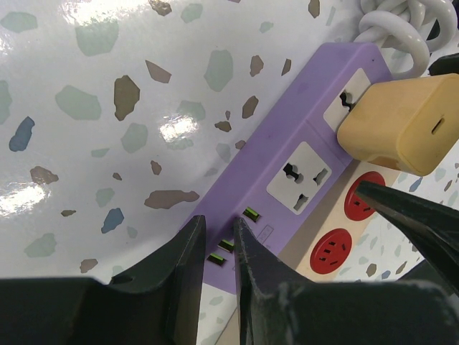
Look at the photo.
Query: Would a gripper entering from the left border of the photo reach the beige power strip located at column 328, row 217 sooner than one entering from the right border?
Result: no
Query: Suppose a depth-based mist overlay is applied to the picture. Which of the beige power strip or the yellow charger plug would be hidden less by the mist?
Result: the yellow charger plug
Query: On a round trip from its current spot to the beige power strip and back, does the gripper's outbound leg head left in the camera view?
Result: no
